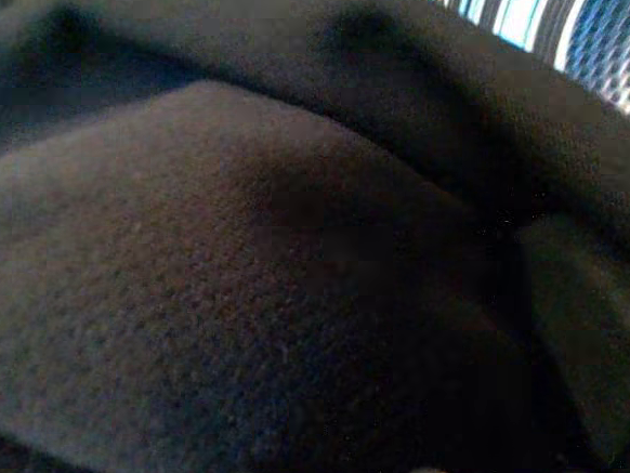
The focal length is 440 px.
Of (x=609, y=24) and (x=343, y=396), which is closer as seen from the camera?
(x=343, y=396)

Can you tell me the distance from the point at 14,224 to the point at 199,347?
0.033 metres

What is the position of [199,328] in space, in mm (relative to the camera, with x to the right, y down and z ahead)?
(-17, 14, 65)

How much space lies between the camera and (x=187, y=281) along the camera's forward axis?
0.065 meters

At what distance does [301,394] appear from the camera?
6.6cm

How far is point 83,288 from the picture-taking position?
2.58 inches

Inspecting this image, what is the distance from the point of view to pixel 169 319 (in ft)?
0.211

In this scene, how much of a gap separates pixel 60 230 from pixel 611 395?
0.280 feet

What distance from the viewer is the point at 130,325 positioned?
0.064 meters

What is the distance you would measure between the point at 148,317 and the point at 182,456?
0.82 inches

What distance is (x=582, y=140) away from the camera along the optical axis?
0.193ft

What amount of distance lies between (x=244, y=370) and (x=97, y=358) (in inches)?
0.81

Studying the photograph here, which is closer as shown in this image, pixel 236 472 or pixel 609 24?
pixel 236 472

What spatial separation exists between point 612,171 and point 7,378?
0.086m

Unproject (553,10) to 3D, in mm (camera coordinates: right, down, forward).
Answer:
(235, -222, 426)

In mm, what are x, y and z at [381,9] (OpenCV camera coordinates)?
(9, -32, 62)

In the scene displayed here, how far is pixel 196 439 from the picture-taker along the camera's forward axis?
0.065 meters

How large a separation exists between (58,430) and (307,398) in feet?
0.115

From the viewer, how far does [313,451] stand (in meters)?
0.065

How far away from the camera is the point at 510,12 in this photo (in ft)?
1.464
